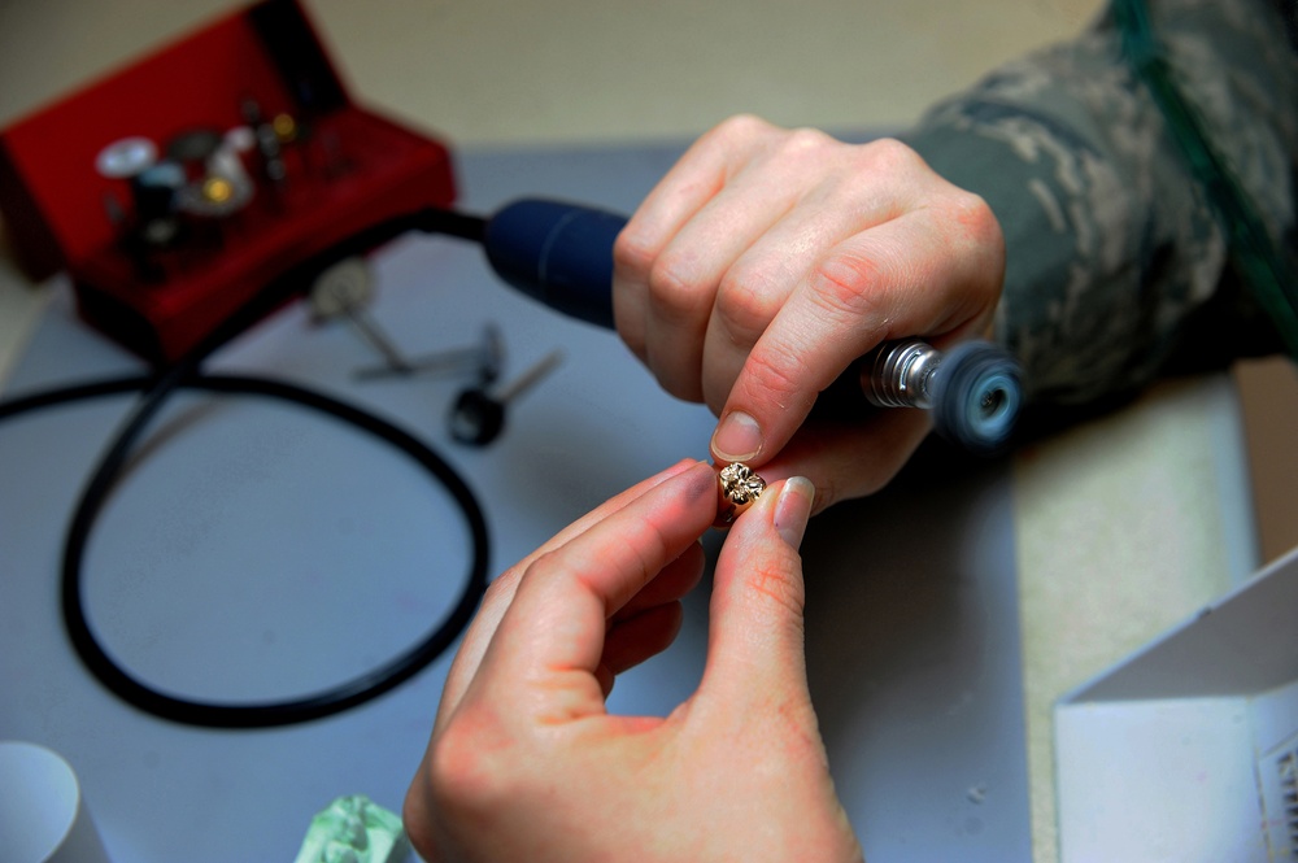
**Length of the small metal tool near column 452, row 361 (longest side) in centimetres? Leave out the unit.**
4.3

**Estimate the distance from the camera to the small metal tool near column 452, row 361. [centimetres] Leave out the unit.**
49.4

